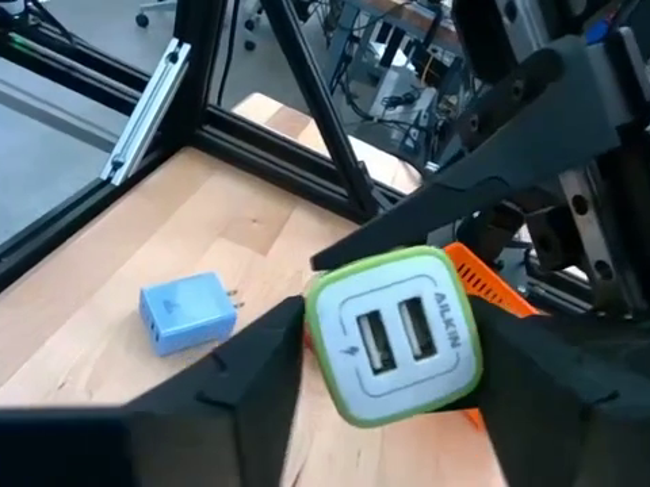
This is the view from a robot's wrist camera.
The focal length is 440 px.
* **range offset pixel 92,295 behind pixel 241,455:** 10 in
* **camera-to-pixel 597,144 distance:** 4 in
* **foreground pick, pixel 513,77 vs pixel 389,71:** pixel 513,77
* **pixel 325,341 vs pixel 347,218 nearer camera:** pixel 325,341
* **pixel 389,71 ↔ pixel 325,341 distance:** 121 in
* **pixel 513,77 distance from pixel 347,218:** 14 in
